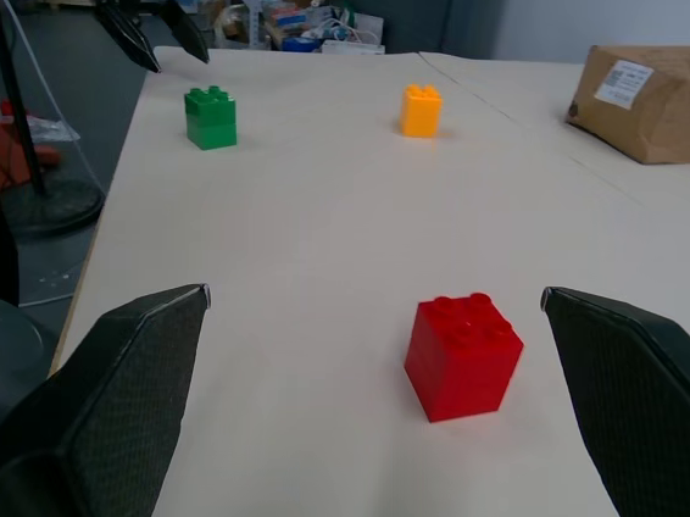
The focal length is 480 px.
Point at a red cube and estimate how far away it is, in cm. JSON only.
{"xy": [462, 355], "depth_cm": 17.0}
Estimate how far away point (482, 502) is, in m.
0.160
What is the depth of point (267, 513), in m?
0.150
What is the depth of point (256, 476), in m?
0.161
